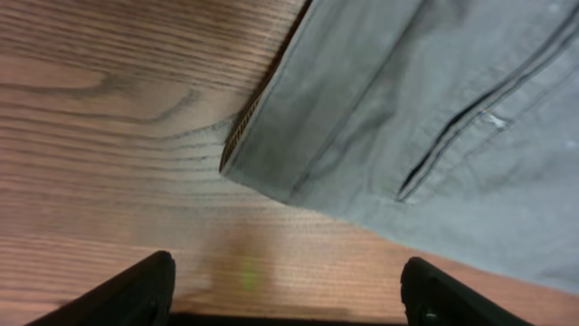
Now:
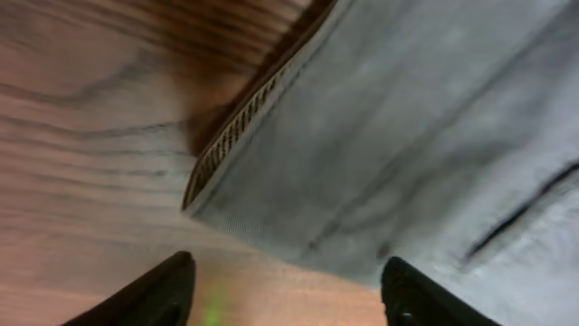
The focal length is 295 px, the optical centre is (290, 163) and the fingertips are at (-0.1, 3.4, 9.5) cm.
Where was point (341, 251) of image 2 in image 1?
[314, 191]
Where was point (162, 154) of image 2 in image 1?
[204, 145]
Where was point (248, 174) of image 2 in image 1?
[254, 151]
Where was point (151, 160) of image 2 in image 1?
[198, 150]
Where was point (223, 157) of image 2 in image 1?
[237, 141]
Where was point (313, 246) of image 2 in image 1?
[296, 188]
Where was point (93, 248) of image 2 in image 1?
[167, 213]
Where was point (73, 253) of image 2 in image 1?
[155, 217]
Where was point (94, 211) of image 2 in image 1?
[167, 186]
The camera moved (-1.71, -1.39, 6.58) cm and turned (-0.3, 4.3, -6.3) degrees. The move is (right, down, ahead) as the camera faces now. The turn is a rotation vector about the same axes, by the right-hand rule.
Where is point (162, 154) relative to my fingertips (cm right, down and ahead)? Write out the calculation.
In image 1: (204, 145)
Lens distortion: small
Without the rotation = (204, 145) rotated by (0.3, -4.3, 6.3) degrees = (182, 132)
Shift in y = 132 - 154 = -22 px
Pixels from centre = 132 - 163 = -31 px
Depth = (focal length * move down - pixels from centre * move ahead) / shift = (295 * (-1.39) - (-31) * 6.58) / (-22) = (-410.05 - (-203.98)) / (-22) = -206.07 / (-22) = 9.4 cm
Right of the camera = (x - centre x) * depth / focal length = (162 - 290) * 9.4 / 295 = -4.1 cm
Down from the camera = (y - centre y) * depth / focal length = (154 - 163) * 9.4 / 295 = -0.3 cm
Offset = (right, down, depth) - fingertips = (-4.1, -0.3, 9.4) - (-0.1, 3.4, 9.5) = (-4.0, -3.7, -0.1) cm
Between the fingers? no
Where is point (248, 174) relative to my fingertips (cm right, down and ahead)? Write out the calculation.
In image 1: (254, 151)
Lens distortion: small
Without the rotation = (254, 151) rotated by (0.3, -4.3, 6.3) degrees = (233, 144)
Shift in y = 144 - 174 = -30 px
Pixels from centre = 144 - 163 = -19 px
Depth = (focal length * move down - pixels from centre * move ahead) / shift = (295 * (-1.39) - (-19) * 6.58) / (-30) = (-410.05 - (-125.02)) / (-30) = -285.03 / (-30) = 9.5 cm
Right of the camera = (x - centre x) * depth / focal length = (248 - 290) * 9.5 / 295 = -1.4 cm
Down from the camera = (y - centre y) * depth / focal length = (174 - 163) * 9.5 / 295 = 0.4 cm
Offset = (right, down, depth) - fingertips = (-1.4, 0.4, 9.5) - (-0.1, 3.4, 9.5) = (-1.3, -3.0, 0.0) cm
Between the fingers? no
